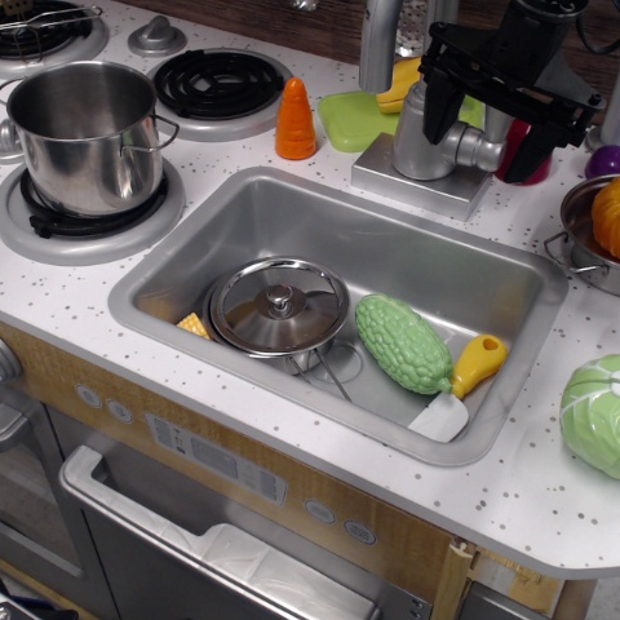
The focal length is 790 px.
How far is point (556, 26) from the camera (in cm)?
38.1
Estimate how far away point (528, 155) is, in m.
0.439
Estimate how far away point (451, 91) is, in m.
0.435
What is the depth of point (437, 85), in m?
0.438
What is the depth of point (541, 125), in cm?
42.1
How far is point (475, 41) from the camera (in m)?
0.425
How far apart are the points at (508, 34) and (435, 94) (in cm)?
5.7
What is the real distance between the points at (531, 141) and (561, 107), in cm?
2.3
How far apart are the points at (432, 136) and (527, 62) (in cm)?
7.9
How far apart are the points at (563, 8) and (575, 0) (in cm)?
1.0
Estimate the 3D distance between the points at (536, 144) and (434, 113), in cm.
6.1
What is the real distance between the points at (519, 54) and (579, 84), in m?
0.040
